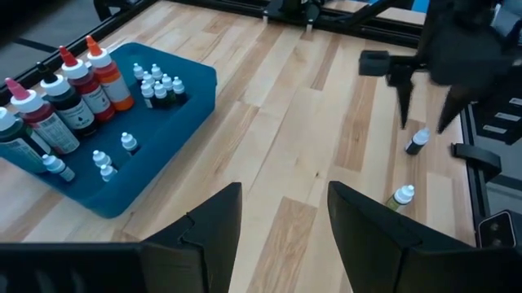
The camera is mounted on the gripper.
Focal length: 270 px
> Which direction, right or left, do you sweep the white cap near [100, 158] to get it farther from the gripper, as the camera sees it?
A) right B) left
B) left
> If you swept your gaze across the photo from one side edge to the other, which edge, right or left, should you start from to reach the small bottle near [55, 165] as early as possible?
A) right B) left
B) left
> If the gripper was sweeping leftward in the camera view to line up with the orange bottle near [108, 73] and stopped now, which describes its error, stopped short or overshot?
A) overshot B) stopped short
B) stopped short
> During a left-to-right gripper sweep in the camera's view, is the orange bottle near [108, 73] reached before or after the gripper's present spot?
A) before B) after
A) before
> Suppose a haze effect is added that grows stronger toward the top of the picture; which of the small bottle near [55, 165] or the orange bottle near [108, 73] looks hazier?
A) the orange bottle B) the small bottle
A) the orange bottle
